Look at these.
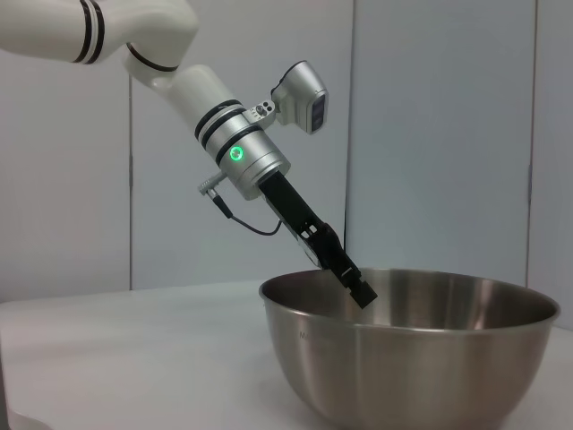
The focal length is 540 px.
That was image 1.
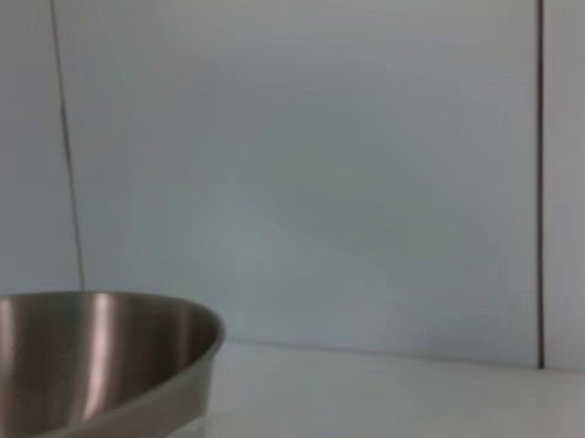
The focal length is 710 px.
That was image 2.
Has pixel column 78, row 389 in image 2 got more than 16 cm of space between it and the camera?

Yes

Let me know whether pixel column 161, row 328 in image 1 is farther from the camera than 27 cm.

Yes

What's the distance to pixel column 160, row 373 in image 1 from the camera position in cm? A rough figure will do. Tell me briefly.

49 cm, roughly.

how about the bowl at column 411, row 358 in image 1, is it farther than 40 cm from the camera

No

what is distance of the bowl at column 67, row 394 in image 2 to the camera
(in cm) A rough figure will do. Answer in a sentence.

I'd estimate 36 cm.

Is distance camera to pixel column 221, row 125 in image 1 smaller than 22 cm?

No

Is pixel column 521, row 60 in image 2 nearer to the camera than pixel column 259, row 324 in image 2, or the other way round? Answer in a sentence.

Pretty sure it's pixel column 521, row 60 in image 2.

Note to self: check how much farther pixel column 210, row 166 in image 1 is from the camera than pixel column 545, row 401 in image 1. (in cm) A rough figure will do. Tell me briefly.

Roughly 46 cm.

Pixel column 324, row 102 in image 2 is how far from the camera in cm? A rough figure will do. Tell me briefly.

51 cm, roughly.

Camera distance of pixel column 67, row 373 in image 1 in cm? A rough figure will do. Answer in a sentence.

Its depth is about 48 cm.

